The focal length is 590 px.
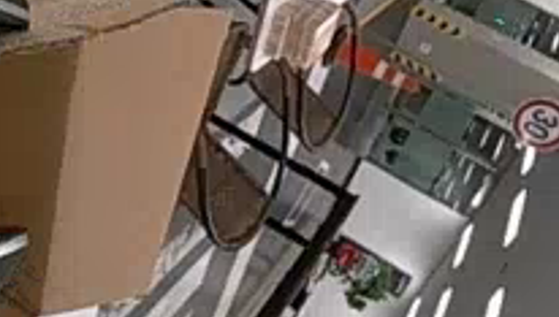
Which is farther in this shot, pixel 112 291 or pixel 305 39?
pixel 305 39

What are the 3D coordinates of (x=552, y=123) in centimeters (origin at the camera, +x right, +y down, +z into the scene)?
(211.0, -27.8, 455.0)

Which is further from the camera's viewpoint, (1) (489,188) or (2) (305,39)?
(1) (489,188)

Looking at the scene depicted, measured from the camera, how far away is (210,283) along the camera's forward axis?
5421mm

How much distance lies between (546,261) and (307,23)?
5.578 metres

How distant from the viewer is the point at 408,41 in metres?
7.910

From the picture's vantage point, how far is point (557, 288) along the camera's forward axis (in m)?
5.250

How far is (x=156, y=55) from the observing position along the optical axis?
0.283m

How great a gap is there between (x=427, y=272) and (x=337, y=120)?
8811mm

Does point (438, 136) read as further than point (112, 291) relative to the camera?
Yes

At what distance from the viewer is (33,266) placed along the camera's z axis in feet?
1.118

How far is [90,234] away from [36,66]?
0.372 ft

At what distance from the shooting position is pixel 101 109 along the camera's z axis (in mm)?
285

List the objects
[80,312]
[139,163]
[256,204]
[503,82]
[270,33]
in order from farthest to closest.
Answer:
1. [503,82]
2. [256,204]
3. [270,33]
4. [80,312]
5. [139,163]

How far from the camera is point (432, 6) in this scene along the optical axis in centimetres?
786.6

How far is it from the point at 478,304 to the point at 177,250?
189.57 inches

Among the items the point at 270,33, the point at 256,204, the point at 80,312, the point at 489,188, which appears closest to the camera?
the point at 80,312

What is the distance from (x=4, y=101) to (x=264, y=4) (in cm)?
81.5

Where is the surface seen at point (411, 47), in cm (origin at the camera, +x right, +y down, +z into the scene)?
(177.9, -151.6, 790.4)

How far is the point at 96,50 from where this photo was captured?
259 mm

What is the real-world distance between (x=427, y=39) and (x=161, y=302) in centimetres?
518.9

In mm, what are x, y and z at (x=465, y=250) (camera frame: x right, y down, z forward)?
(3116, 1538, 9976)

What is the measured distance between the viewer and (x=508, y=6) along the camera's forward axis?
926.5 cm
